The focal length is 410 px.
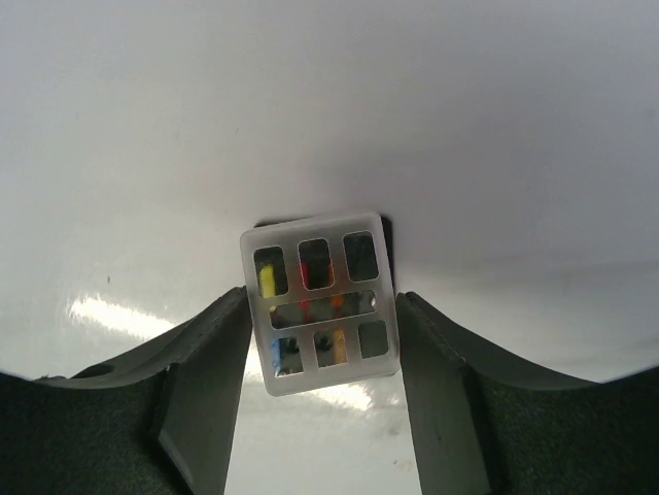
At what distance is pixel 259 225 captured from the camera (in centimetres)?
20.5

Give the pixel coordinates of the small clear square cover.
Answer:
(319, 303)

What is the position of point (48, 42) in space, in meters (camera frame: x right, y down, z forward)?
(-0.135, -0.099, 0.190)

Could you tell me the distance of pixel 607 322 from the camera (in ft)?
0.700

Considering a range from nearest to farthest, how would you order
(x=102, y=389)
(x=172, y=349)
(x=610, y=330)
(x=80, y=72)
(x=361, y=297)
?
1. (x=102, y=389)
2. (x=172, y=349)
3. (x=361, y=297)
4. (x=80, y=72)
5. (x=610, y=330)

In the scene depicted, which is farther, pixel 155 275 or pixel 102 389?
pixel 155 275

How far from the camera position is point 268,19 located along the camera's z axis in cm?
18.9

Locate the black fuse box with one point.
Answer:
[380, 234]

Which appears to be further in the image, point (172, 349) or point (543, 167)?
point (543, 167)

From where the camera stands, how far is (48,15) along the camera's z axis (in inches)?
7.42

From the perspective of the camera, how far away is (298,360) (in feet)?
0.531

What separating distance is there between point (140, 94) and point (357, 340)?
0.155m

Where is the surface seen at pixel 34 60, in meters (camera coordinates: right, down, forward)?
(-0.143, -0.091, 0.192)

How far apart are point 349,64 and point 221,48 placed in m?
0.061

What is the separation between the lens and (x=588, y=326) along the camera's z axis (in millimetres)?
214

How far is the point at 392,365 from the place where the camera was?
16.3 cm

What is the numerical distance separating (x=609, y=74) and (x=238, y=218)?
194 mm

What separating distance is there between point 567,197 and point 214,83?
184 mm

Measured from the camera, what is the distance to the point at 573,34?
189mm
